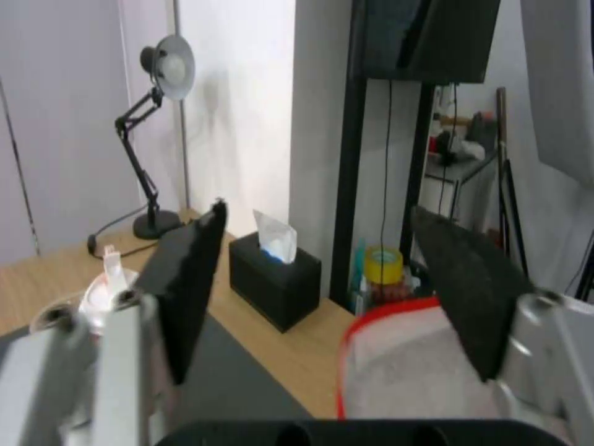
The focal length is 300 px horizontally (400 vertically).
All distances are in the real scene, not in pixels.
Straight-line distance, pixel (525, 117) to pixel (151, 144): 2.4m.
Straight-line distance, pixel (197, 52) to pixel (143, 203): 0.7m.
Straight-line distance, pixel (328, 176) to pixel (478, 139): 1.6m.
